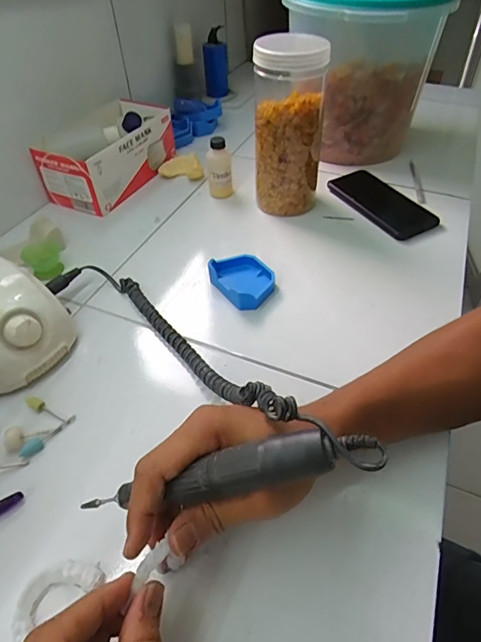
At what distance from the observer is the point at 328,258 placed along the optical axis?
21.43 inches

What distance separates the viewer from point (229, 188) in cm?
63.6

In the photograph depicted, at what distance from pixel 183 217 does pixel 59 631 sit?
0.489 m

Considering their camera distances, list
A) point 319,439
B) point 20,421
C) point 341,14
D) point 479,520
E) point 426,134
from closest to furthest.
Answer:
point 319,439, point 20,421, point 341,14, point 426,134, point 479,520

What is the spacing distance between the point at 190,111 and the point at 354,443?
71.9 cm

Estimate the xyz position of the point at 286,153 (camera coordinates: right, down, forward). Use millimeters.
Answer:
(60, -215, 529)

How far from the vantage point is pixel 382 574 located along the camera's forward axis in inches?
12.20

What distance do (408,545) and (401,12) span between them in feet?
1.985

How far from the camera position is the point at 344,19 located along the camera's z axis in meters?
0.529

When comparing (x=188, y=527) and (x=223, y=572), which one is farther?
(x=223, y=572)

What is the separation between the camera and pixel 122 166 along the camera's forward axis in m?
0.605

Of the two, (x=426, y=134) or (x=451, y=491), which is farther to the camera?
(x=451, y=491)

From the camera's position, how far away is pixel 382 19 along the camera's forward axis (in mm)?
521

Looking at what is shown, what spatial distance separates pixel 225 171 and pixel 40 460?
43.5 cm

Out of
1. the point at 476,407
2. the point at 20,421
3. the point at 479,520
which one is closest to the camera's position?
the point at 476,407

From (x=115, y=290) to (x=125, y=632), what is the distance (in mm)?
345

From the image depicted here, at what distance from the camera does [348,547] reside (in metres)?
0.316

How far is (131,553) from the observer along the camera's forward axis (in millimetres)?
259

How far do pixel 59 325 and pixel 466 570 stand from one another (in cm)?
52.3

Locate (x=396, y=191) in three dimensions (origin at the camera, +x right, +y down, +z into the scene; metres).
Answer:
(0.237, -0.196, 0.621)

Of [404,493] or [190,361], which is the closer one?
[404,493]

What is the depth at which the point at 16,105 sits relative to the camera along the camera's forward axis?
0.710m

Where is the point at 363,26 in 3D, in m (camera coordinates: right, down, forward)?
(0.164, -0.393, 0.535)
